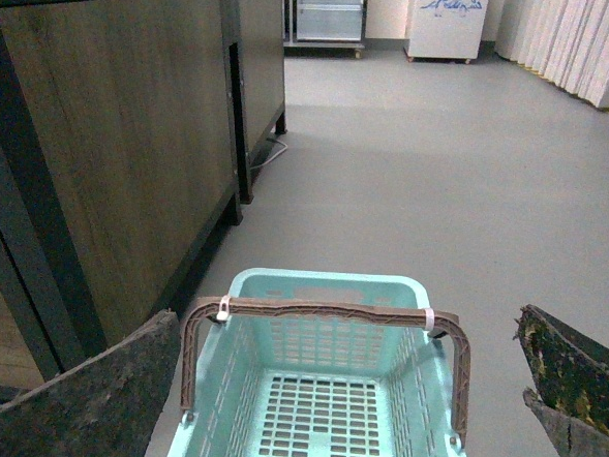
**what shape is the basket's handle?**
It's a wide, squared-off U with a straight bar across the top and rounded corners.

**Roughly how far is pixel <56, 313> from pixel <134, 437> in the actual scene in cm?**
45.6

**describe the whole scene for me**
A pale green plastic basket with a brown handle sits on a plain grey floor, with dark gripper fingers at both sides of the frame. Tall dark wood-look furniture runs along the left. There are some white items in the background at the top.

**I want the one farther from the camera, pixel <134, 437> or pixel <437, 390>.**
pixel <437, 390>

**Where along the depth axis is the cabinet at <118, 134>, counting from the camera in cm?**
53.8

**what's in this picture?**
A light green basket with a brown handle on a grey floor, next to dark wood-look furniture, seen between two gripper fingers.

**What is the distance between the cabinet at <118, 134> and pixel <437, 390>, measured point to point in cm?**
50.0

